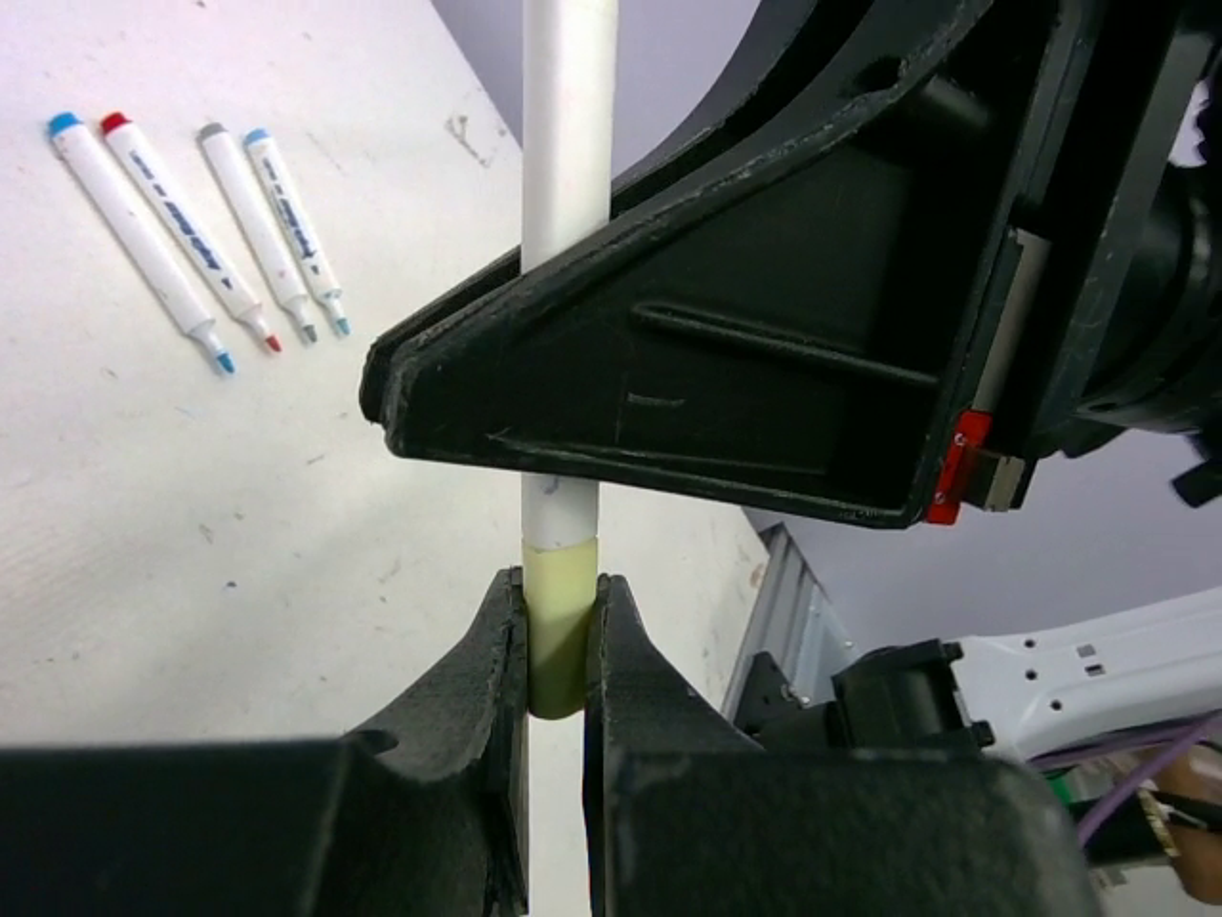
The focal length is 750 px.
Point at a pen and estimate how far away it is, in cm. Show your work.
Location: (104, 182)
Edge pixels: (57, 115), (233, 372)
Size in pixels = sqrt((233 - 57)^2 + (372 - 115)^2) = 311 px
Actual size ≈ 11.3 cm
Depth = focal length * actual size / size in pixels = 750 * 11.3 / 311 = 27.3 cm
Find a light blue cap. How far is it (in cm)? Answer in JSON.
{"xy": [65, 119], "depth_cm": 28.0}
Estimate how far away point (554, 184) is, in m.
0.096
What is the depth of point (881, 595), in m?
0.740
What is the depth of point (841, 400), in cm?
11.6
